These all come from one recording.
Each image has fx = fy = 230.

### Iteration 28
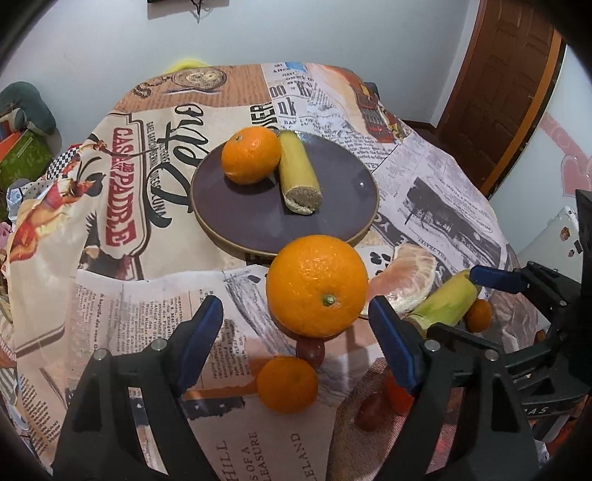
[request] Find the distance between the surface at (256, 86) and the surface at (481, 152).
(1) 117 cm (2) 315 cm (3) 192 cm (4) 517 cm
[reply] 3

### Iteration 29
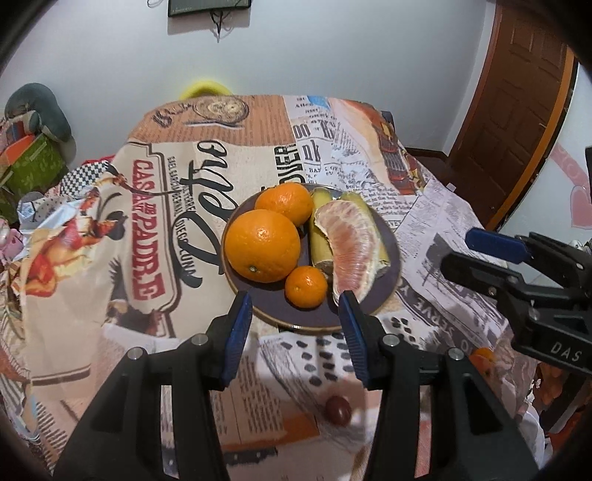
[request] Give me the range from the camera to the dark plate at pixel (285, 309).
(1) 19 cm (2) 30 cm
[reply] 1
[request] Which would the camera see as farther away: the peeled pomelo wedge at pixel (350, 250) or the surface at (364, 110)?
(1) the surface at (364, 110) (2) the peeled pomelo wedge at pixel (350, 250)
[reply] 1
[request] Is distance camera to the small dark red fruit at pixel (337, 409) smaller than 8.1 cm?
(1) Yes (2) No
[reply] 2

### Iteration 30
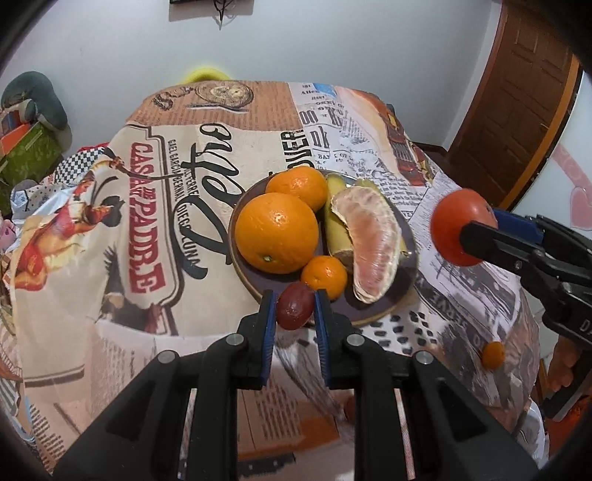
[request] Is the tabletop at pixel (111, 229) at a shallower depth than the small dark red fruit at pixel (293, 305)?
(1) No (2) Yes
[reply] 1
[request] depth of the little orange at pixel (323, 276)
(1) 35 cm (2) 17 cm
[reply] 2
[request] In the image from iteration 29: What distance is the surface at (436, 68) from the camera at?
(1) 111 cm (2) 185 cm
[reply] 1
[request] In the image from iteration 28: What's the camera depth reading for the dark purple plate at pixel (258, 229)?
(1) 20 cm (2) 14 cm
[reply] 1
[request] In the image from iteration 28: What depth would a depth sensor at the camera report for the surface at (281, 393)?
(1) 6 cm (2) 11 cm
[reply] 2
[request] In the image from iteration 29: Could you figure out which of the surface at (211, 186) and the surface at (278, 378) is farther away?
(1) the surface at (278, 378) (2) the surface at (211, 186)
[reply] 2
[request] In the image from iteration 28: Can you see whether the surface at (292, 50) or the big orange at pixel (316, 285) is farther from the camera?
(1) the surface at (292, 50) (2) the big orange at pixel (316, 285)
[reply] 1
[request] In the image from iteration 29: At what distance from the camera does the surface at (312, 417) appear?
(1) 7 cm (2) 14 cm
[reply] 2
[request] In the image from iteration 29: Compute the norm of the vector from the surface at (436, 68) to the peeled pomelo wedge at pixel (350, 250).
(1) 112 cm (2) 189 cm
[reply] 2
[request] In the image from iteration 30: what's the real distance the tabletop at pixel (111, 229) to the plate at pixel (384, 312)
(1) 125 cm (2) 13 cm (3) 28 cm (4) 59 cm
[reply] 3
